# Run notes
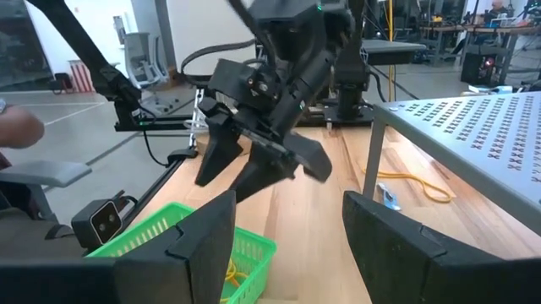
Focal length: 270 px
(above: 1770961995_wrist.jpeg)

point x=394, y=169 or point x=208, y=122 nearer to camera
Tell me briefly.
Point x=208, y=122, it seems.
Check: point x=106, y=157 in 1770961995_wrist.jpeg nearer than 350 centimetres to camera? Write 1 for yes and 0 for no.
1
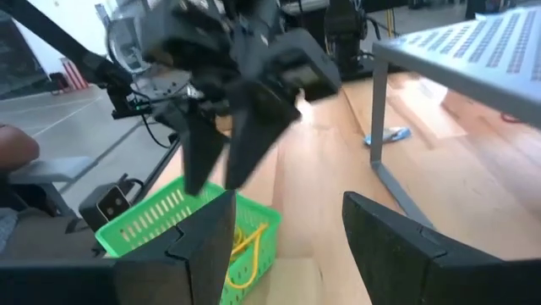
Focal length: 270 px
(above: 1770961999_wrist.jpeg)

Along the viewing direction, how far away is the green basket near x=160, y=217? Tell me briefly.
I'd say 31 centimetres.
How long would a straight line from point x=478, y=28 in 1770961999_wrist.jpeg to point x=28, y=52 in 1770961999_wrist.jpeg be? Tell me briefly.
About 576 centimetres.
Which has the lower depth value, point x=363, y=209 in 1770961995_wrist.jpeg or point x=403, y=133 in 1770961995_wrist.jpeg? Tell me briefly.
Point x=363, y=209 in 1770961995_wrist.jpeg sits closer.
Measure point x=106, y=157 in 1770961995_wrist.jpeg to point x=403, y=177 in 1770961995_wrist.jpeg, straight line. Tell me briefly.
Roughly 281 centimetres.
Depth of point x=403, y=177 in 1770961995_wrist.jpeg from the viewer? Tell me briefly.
Approximately 46 centimetres.
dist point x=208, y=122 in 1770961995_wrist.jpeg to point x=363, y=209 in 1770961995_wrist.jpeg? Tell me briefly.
About 26 centimetres.
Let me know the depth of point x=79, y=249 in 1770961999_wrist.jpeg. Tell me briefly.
60 centimetres.
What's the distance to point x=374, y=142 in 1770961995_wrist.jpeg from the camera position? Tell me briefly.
The depth is 36 centimetres.
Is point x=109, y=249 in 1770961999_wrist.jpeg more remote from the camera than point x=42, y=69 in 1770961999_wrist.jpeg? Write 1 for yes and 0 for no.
0
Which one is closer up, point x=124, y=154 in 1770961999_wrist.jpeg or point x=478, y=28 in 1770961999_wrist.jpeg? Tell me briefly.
Should be point x=478, y=28 in 1770961999_wrist.jpeg.
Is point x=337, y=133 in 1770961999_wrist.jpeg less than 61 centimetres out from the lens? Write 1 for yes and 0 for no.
1
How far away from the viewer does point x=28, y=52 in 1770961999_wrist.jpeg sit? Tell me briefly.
That's 421 centimetres.
